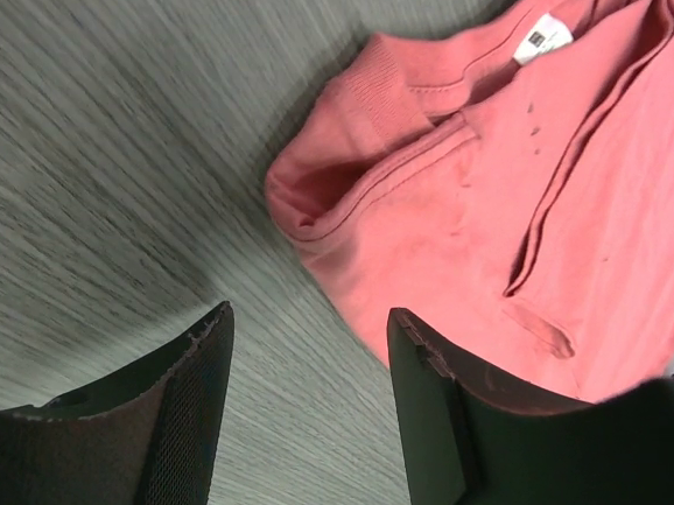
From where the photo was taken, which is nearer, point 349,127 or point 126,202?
point 126,202

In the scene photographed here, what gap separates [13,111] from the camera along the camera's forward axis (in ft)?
0.337

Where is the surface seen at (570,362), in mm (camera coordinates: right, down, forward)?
(196, 92, 386)

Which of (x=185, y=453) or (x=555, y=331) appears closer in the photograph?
(x=185, y=453)

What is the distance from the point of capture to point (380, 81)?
0.151 meters

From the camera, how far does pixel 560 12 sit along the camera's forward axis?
0.206 meters

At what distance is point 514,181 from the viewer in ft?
0.750

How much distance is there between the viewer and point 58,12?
10.2 centimetres

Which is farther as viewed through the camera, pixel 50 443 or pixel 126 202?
pixel 126 202

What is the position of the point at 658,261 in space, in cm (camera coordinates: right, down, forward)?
(30.5, 0.9, 43.9)

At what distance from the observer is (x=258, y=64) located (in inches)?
5.29

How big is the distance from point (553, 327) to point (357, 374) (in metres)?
0.169

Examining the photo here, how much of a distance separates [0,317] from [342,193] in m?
0.109

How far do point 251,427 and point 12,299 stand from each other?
0.349 ft

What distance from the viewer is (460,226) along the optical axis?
8.39 inches

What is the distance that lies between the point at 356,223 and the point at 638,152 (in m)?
0.260

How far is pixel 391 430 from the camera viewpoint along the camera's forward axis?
259mm

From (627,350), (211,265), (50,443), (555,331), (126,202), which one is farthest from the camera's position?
(627,350)

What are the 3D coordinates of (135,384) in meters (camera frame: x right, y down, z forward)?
(-0.037, 0.024, 0.082)

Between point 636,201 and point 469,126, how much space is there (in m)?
0.240

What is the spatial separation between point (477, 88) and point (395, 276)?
8.4cm

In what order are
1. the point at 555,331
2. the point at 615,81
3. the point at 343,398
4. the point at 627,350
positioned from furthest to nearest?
1. the point at 627,350
2. the point at 555,331
3. the point at 615,81
4. the point at 343,398

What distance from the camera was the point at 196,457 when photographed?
10.0 centimetres
